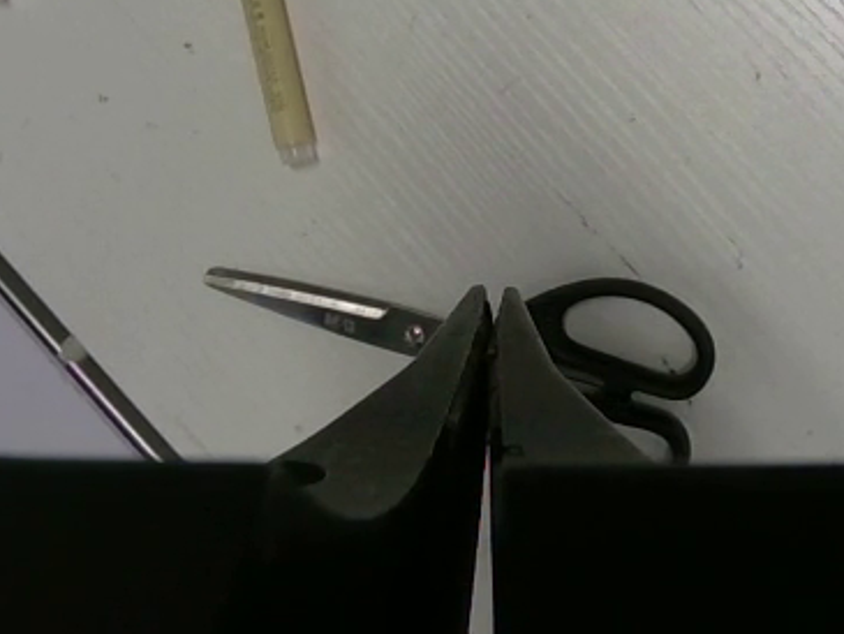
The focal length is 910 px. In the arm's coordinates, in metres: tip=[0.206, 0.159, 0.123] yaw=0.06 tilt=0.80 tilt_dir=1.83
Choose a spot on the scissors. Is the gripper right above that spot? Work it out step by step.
Scissors: at (609, 380)
Spot straight below the gripper: (589, 225)
Error right in the picture ≈ 0.006 m
Error up in the picture ≈ -0.044 m
Picture right, in the arm's axes = (cos(yaw), sin(yaw)) = (cos(0.06), sin(0.06)) = (0.998, 0.060)
Picture up, in the arm's axes = (-sin(yaw), cos(yaw)) = (-0.060, 0.998)
Move = error right · picture right + error up · picture up = 0.006 · (0.998, 0.060) + (-0.044) · (-0.060, 0.998) = (0.009, -0.044) m
Goal = tip + move = (0.206, 0.159) + (0.009, -0.044) = (0.215, 0.115) m
Distance to move = √(0.009² + (-0.044)²) = 0.045 m
Lined up (within 0.02 m)? 0.045 ≥ 0.02, so no
